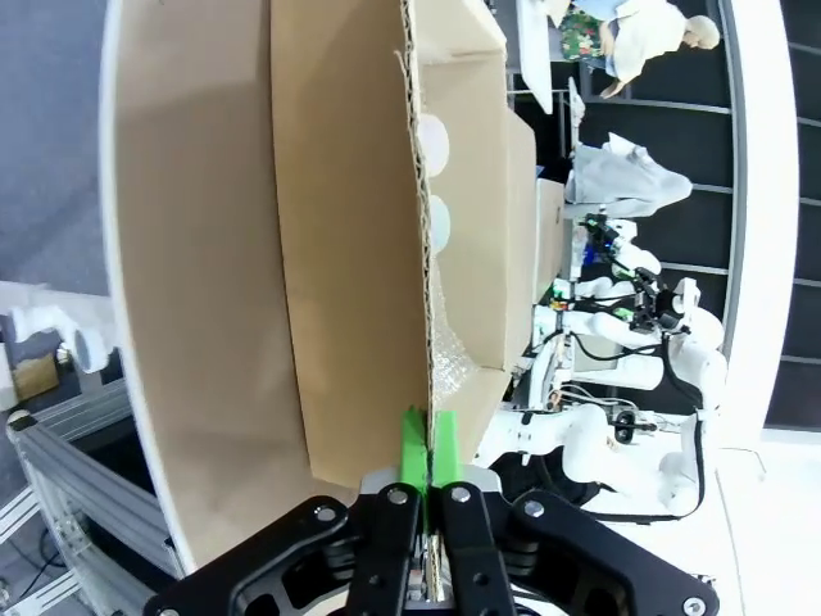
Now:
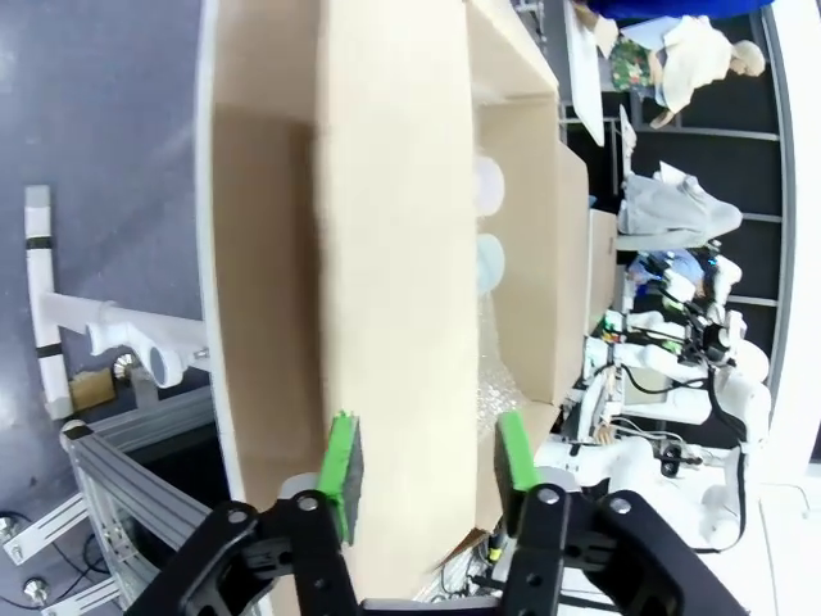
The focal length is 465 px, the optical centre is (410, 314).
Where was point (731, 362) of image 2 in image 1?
[685, 329]
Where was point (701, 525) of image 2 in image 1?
[659, 492]
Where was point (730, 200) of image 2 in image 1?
[680, 171]
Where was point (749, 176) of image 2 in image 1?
[700, 147]
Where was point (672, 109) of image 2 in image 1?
[623, 80]
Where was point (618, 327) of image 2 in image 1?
[567, 295]
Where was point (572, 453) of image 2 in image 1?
[524, 421]
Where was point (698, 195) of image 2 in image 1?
[647, 165]
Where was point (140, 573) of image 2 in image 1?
[94, 564]
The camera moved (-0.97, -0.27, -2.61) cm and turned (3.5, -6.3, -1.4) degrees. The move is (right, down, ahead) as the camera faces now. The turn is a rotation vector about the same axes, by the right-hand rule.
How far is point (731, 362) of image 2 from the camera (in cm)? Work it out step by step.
In image 1: (685, 329)
Lens distortion: too large to triangulate
Estimated depth ≈ 91.5 cm
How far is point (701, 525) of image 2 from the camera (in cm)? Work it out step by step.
In image 1: (659, 492)
Lens distortion: too large to triangulate
Estimated depth ≈ 100.9 cm
